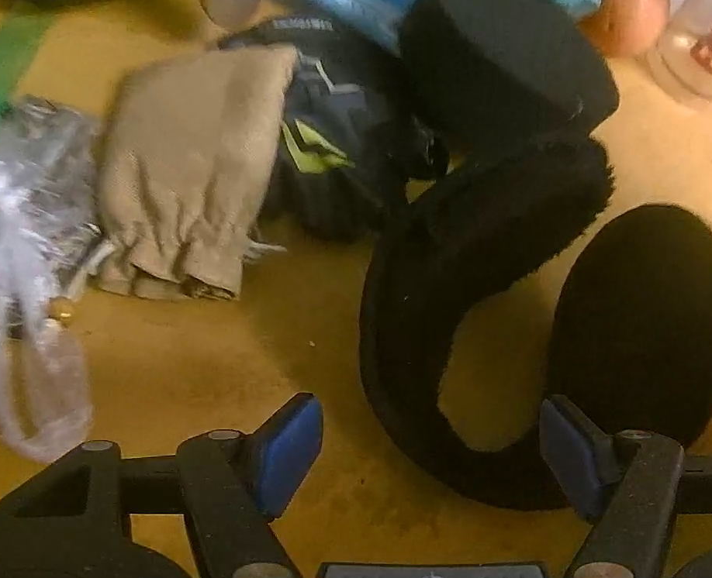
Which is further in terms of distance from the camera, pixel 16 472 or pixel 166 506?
pixel 16 472

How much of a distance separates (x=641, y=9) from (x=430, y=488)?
33.9 centimetres

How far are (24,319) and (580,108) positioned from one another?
0.910ft

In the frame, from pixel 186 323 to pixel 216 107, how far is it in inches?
4.02

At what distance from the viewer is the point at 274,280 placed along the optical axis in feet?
0.876

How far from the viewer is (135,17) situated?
0.306 m

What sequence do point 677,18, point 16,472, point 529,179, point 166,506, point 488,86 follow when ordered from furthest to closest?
point 677,18 → point 488,86 → point 16,472 → point 529,179 → point 166,506

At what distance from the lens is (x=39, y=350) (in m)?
0.220

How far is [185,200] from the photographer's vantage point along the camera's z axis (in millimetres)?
242

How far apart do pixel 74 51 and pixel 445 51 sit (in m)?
0.214

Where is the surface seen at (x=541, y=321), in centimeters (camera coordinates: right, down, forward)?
(9.5, 1.7, 28.6)

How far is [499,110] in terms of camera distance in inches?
10.29

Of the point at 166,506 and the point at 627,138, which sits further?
the point at 627,138

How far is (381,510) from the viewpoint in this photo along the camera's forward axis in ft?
0.788

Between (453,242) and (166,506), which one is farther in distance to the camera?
(453,242)

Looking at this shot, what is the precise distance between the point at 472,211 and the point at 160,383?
15.1cm

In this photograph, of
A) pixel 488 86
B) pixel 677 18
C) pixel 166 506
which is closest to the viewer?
pixel 166 506

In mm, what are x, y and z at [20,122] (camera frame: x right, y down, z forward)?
(-175, -83, 251)

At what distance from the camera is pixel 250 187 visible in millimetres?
248

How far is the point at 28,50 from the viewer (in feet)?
0.857

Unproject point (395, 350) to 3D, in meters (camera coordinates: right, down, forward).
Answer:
(0.016, 0.024, 0.228)

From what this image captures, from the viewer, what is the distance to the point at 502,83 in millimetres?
250

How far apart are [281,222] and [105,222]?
85 mm
